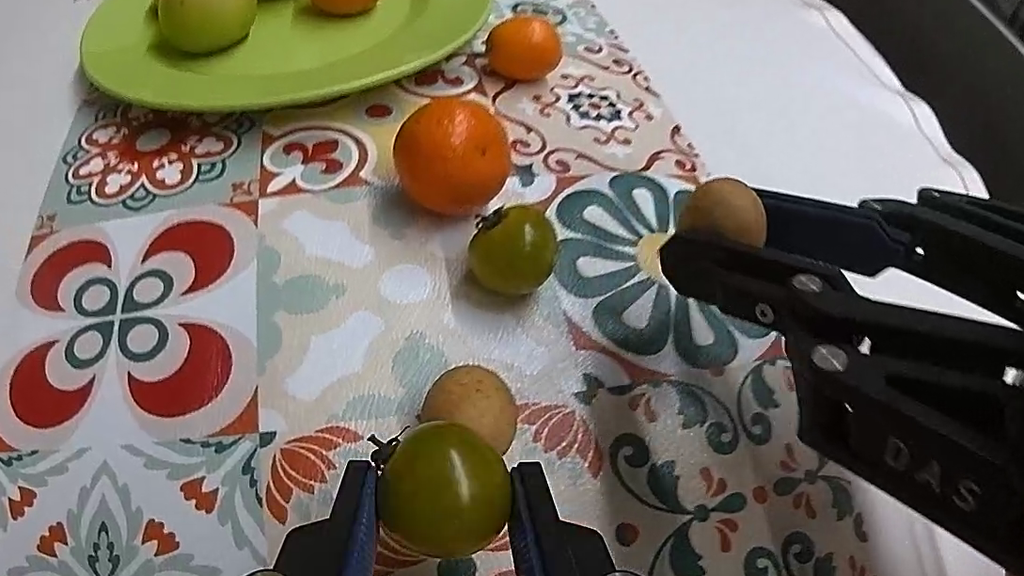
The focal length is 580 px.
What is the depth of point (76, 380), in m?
0.160
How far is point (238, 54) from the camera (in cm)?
24.4
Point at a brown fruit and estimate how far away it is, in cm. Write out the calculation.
Position in the image: (473, 399)
Opposite edges: (432, 385), (516, 420)
Span in pixels = sqrt((516 - 432)**2 + (420 - 385)**2) = 91 px
Real span ~ 2.3 cm
Distance = focal length * real span / span in pixels = 580 * 2.3 / 91 = 14.7 cm
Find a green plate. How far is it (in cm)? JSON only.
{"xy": [300, 55], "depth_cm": 24.6}
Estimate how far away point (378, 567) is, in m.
0.142
